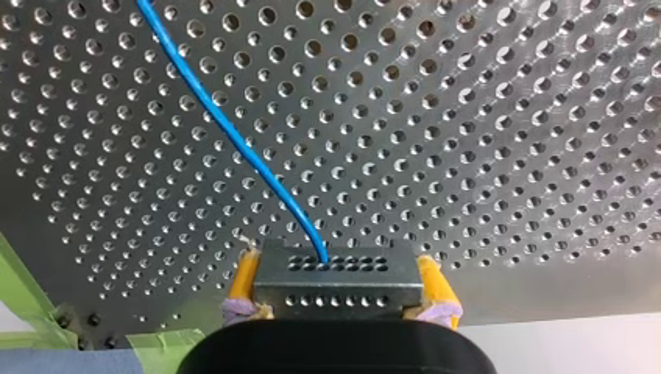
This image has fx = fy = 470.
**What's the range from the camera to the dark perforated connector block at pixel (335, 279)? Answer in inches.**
about 4.6in

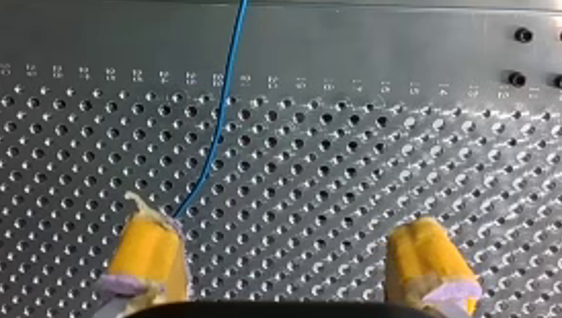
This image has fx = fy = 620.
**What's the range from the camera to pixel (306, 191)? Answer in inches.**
about 18.2in

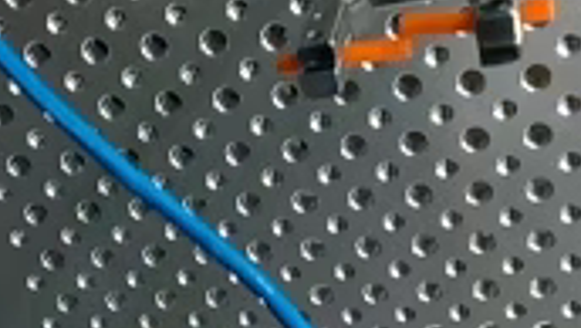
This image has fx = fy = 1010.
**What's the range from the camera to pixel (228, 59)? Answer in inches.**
about 13.0in

